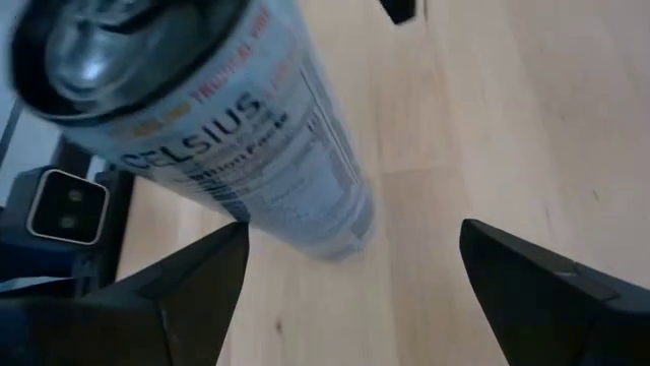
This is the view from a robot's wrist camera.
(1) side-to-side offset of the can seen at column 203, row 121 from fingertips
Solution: left by 0.033 metres
